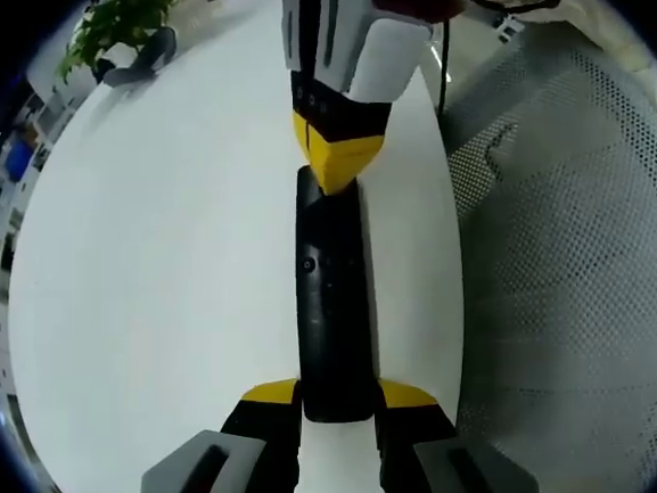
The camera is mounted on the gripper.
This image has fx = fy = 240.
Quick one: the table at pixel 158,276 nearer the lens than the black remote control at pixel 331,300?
No.
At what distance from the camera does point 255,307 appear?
Looks like 14.1 cm.
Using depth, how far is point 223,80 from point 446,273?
Straight line: 32.1 cm.
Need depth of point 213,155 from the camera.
18.3 cm.
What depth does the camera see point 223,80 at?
About 22.8 cm from the camera.
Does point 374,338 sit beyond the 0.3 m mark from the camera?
No.
